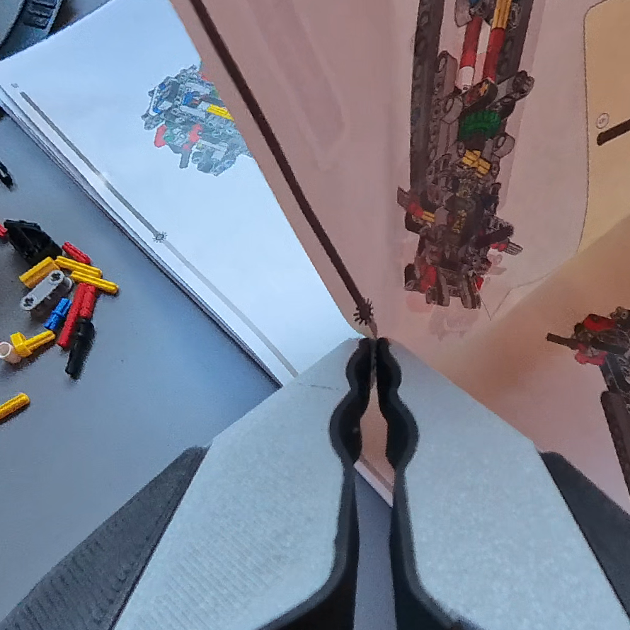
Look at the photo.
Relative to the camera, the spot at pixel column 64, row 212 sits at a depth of 30.5 cm.
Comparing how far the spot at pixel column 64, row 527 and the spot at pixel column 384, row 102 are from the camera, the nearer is the spot at pixel column 384, row 102.
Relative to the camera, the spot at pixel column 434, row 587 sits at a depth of 6.7 cm.
